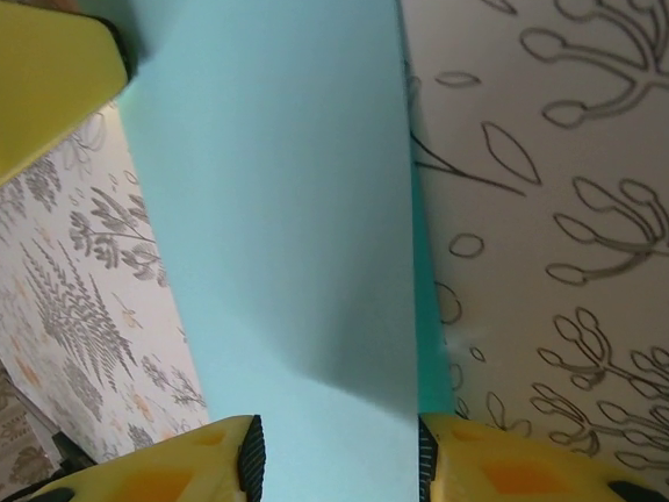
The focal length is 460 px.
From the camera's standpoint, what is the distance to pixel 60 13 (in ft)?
0.31

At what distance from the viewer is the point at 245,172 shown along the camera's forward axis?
0.11 meters

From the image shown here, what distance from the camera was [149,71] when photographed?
0.11m

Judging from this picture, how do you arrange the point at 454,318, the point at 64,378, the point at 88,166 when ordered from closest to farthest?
the point at 454,318 < the point at 88,166 < the point at 64,378

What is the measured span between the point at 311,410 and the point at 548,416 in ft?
0.23

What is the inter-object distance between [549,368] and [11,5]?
11.8 centimetres

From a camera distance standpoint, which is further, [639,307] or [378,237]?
[378,237]

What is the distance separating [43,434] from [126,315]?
0.52 meters

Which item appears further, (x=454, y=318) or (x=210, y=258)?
(x=210, y=258)

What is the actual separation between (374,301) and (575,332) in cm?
3.9

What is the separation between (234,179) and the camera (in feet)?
0.36

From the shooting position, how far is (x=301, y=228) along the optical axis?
10.1 centimetres

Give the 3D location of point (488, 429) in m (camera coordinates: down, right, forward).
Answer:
(0.031, 0.027, 0.079)

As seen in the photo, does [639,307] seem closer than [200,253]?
Yes

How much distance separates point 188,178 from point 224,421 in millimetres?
66

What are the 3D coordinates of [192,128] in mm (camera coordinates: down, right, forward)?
(-30, -35, 112)

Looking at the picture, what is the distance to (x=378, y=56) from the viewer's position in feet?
0.24

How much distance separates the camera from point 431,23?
0.07 meters

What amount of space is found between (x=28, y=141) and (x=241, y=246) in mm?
51

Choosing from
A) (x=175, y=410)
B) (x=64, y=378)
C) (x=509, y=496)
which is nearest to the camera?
(x=509, y=496)

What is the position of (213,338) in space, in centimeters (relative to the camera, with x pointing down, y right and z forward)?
(2.9, -4.1, 15.1)

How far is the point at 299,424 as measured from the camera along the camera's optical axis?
0.14 metres

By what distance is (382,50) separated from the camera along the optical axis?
7.2cm
